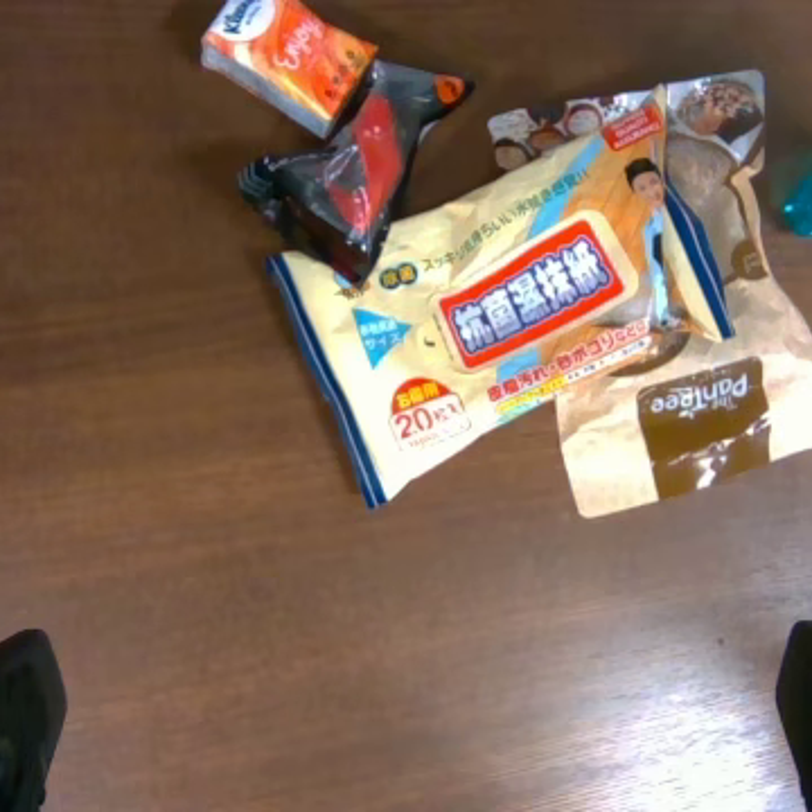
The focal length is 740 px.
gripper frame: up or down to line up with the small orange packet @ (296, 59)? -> Up
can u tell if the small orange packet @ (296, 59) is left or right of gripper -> Left
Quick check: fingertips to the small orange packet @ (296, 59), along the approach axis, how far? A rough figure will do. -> About 33 cm
